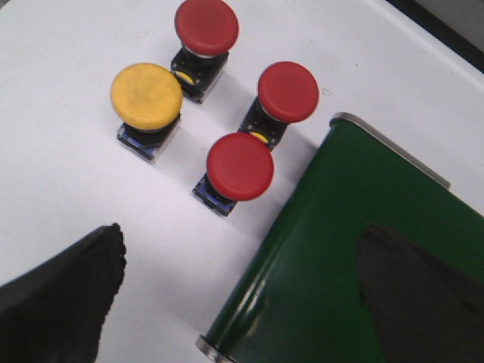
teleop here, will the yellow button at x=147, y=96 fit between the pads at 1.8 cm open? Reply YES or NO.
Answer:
NO
